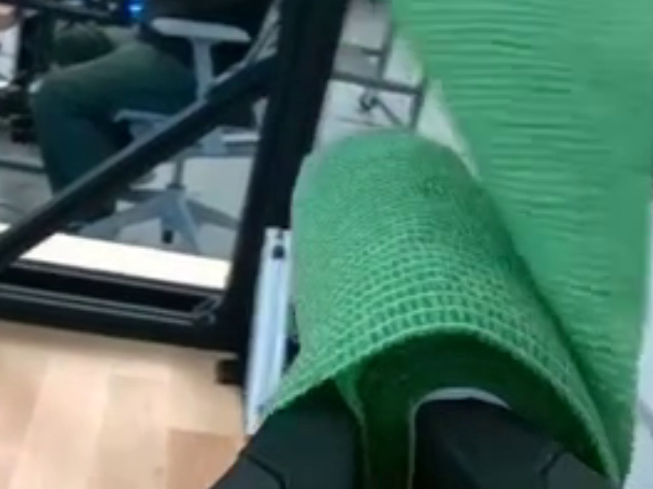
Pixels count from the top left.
Along the camera's viewing axis, pixel x=112, y=435 is 51 centimeters out.
Measured from the camera, the green bandage at pixel x=492, y=222 is 12 centimeters away.
Pixel x=507, y=393 sits 9 centimeters from the camera.
Pixel x=214, y=212 is farther from the camera than pixel x=530, y=219 by 243 centimeters.
Weighing pixel x=222, y=204 against pixel x=391, y=403 for camera distance, the nearer is pixel x=391, y=403.
The estimated depth of pixel x=93, y=465 from the camera is 48 centimeters.
The distance from the green bandage at pixel x=492, y=222 to pixel x=112, y=435 is 45 centimeters.
A straight line from pixel x=214, y=212 to pixel x=391, y=403 would be 249 centimeters long.
